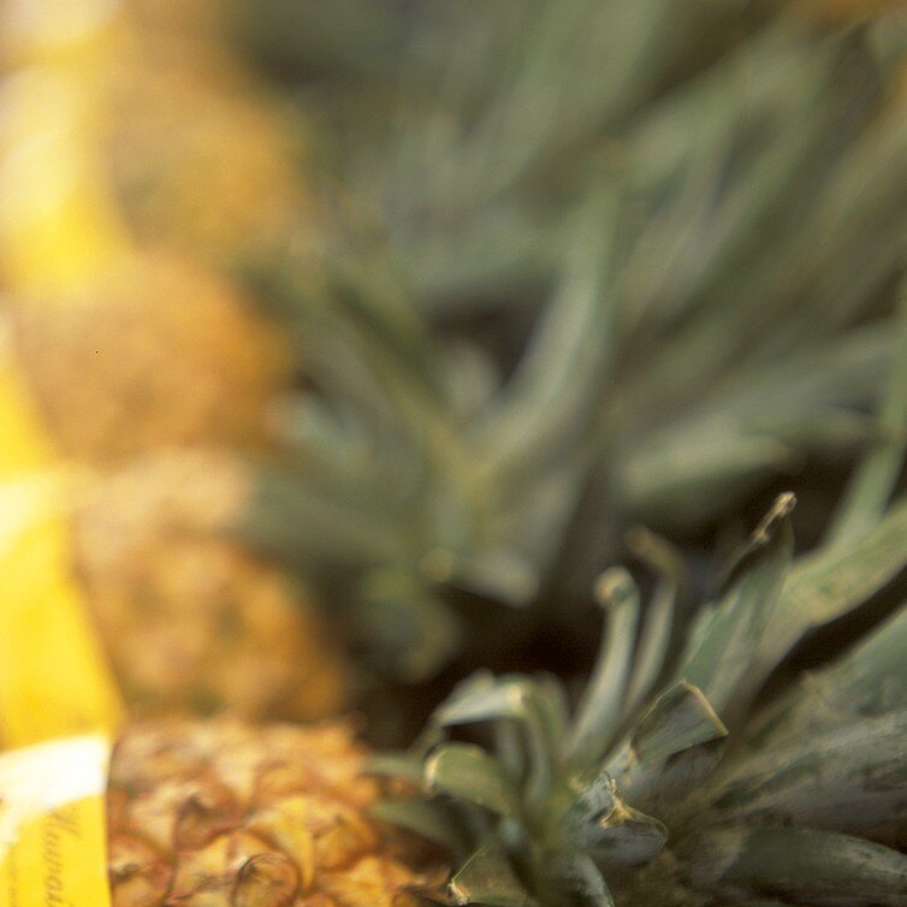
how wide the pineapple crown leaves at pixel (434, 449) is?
5.1 inches.
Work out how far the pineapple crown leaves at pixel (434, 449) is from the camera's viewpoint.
18.1 inches.
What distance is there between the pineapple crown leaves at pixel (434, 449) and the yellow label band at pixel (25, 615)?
4.5 inches.
